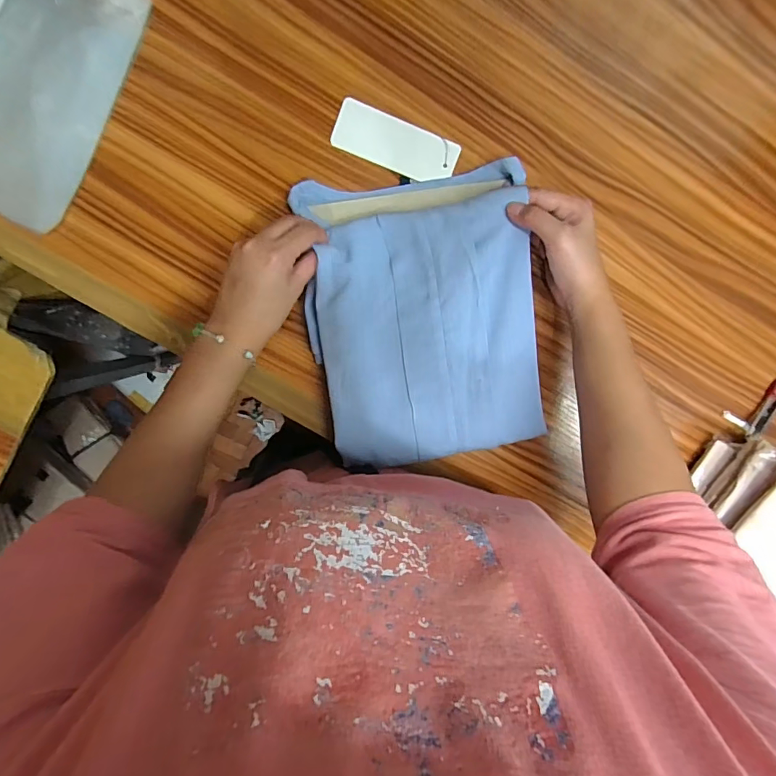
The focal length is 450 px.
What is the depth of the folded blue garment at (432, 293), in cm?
43.5
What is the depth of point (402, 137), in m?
0.43
